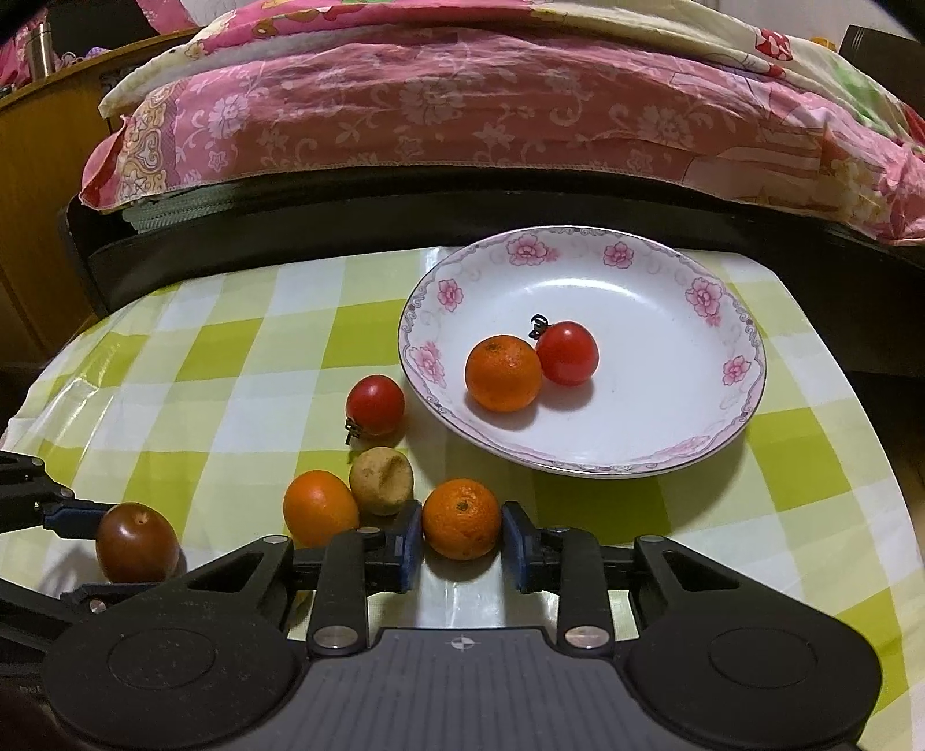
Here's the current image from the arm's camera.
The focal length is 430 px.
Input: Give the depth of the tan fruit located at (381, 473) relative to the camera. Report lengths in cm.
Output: 16.9 cm
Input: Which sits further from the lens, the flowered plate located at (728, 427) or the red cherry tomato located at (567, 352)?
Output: the red cherry tomato
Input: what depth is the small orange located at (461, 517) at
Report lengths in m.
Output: 0.138 m
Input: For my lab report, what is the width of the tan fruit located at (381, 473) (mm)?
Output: 26 mm
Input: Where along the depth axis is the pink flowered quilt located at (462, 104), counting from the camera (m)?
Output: 0.238 m
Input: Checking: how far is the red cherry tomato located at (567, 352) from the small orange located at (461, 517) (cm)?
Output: 9.4 cm
